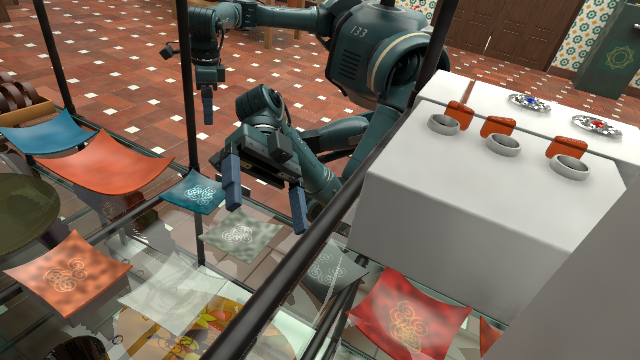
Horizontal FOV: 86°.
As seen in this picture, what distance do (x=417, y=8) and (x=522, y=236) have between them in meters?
5.23

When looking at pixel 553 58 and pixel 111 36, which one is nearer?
pixel 111 36

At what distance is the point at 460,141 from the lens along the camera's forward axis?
0.23 m

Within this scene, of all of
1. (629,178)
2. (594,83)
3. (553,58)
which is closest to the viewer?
(629,178)

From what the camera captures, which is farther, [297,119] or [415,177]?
[297,119]

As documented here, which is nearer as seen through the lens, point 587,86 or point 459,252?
point 459,252

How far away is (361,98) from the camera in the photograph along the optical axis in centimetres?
95.2

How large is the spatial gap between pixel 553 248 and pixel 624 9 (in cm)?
476.8

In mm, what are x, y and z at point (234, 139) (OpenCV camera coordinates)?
(-119, -56, 479)

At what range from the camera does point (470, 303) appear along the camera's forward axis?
0.633 ft

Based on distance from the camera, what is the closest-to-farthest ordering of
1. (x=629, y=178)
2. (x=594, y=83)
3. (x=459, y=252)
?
1. (x=459, y=252)
2. (x=629, y=178)
3. (x=594, y=83)

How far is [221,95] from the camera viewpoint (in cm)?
241.3

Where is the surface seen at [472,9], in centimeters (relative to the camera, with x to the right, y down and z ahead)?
(194.2, -217.2, 438.5)

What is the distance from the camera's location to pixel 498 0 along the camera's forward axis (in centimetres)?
422.0

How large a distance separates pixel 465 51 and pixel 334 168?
3745 millimetres

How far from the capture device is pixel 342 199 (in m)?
0.26

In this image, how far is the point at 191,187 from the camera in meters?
0.66

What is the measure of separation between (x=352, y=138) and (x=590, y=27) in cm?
436.5

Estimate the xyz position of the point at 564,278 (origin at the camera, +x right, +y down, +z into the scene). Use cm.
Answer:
(6.7, 2.7, 9.4)

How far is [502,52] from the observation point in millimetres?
4465

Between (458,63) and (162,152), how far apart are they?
3.60 meters

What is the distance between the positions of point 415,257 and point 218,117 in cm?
212.0

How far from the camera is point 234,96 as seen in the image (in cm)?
243.0
